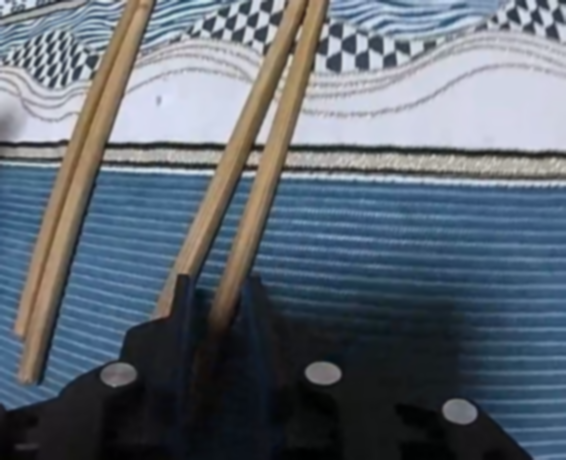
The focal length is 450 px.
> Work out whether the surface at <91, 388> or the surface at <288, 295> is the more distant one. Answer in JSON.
{"estimate": "surface at <288, 295>"}
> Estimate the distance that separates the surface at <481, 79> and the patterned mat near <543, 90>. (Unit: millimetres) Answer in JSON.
{"estimate_mm": 23}
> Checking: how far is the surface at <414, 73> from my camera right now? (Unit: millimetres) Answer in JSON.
{"estimate_mm": 145}
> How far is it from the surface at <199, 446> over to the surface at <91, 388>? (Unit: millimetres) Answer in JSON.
{"estimate_mm": 57}
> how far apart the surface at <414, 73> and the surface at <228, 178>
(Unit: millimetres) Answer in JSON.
{"estimate_mm": 74}
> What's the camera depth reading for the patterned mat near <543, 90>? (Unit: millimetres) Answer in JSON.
{"estimate_mm": 131}
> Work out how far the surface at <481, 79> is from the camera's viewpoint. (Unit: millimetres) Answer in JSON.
{"estimate_mm": 138}
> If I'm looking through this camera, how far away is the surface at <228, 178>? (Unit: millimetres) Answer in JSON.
{"estimate_mm": 142}
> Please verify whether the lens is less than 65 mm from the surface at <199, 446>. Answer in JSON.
{"estimate": false}
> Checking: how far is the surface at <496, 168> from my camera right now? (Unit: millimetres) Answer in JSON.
{"estimate_mm": 127}
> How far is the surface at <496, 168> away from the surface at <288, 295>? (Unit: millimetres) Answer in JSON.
{"estimate_mm": 74}
